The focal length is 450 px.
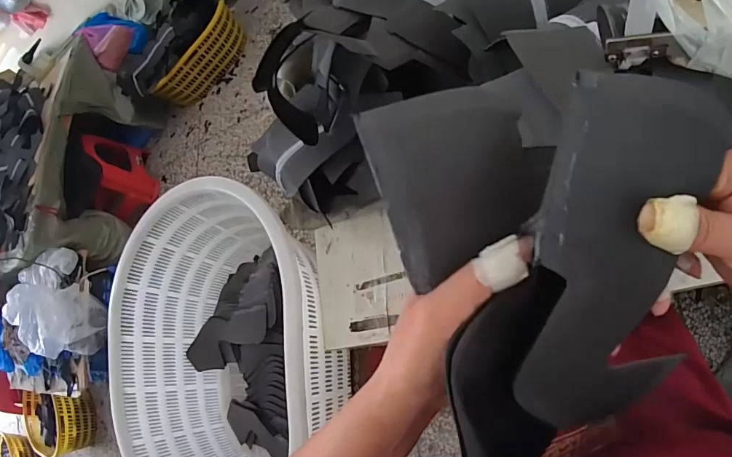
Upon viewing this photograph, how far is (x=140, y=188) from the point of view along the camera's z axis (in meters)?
1.88

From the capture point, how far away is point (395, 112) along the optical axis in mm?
212

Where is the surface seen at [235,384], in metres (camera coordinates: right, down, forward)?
(-0.293, 0.323, 0.900)

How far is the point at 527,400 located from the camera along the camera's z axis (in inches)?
7.57

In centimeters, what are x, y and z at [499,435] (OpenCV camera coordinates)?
(7.2, 11.4, 22.0)

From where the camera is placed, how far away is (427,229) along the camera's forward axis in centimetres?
20.8

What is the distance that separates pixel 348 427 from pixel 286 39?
18.03 inches

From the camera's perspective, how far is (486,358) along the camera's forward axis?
0.660 ft

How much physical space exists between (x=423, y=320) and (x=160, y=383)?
2.520 feet

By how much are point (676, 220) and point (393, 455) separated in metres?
0.21

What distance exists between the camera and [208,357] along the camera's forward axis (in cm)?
85.6

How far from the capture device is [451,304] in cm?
20.0

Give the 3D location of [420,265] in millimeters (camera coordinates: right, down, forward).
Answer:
(26, 17, 211)

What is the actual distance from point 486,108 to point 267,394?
2.548 ft

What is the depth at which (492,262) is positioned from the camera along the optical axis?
197mm

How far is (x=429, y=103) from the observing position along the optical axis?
0.698ft
